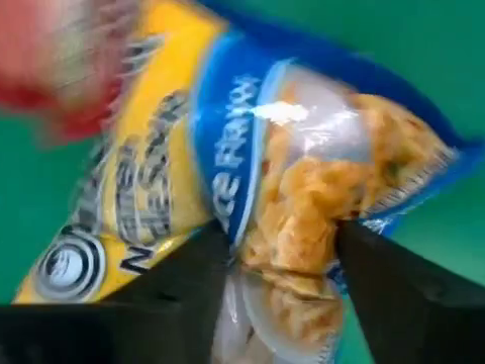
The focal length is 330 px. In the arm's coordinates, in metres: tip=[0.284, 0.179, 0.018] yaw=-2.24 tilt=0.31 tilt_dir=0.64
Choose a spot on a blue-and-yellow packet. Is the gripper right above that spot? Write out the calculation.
Blue-and-yellow packet: pixel (272, 173)
Going straight down, the gripper lands at: (291, 237)
Gap right in the picture ≈ -0.004 m
Gap up in the picture ≈ 0.023 m
Picture right, in the arm's axes = (cos(yaw), sin(yaw)) = (cos(-2.24), sin(-2.24)) = (-0.620, -0.784)
Picture up, in the arm's axes = (-sin(yaw), cos(yaw)) = (0.784, -0.620)
Move = gap right * picture right + gap up * picture up = -0.004 * (-0.620, -0.784) + 0.023 * (0.784, -0.620) = (0.021, -0.011) m
Target = tip + move = (0.284, 0.179) + (0.021, -0.011) = (0.305, 0.168) m
Length of the move = sqrt(0.021^2 + (-0.011)^2) = 0.024 m
Lined up (within 0.02 m)? 0.024 >= 0.02, so no
